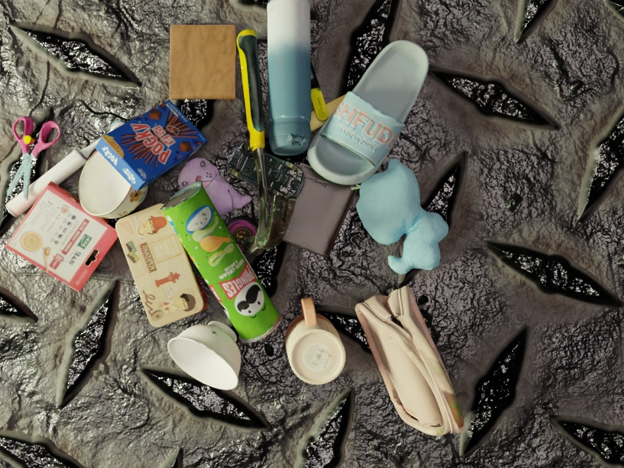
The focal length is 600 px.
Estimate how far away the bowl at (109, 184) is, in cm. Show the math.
Endpoints: (83, 166), (138, 206)
Actual size: about 9.9 cm
Size in pixels = sqrt((138 - 83)^2 + (206 - 166)^2) = 68 px
Distance from the camera = focal length * actual size / size in pixels = 600 * 9.9 / 68 = 87.4 cm
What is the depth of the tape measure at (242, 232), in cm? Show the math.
Endpoints: (229, 221), (247, 252)
Actual size: about 5.4 cm
Size in pixels = sqrt((247 - 229)^2 + (252 - 221)^2) = 36 px
Distance from the camera = focal length * actual size / size in pixels = 600 * 5.4 / 36 = 90.0 cm
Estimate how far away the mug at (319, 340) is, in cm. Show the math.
Endpoints: (301, 299), (338, 375)
Actual size: about 12.2 cm
Size in pixels = sqrt((338 - 301)^2 + (375 - 299)^2) = 85 px
Distance from the camera = focal length * actual size / size in pixels = 600 * 12.2 / 85 = 86.1 cm
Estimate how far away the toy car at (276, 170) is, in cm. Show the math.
Endpoints: (229, 156), (302, 186)
Actual size: about 11.8 cm
Size in pixels = sqrt((302 - 229)^2 + (186 - 156)^2) = 79 px
Distance from the camera = focal length * actual size / size in pixels = 600 * 11.8 / 79 = 89.6 cm
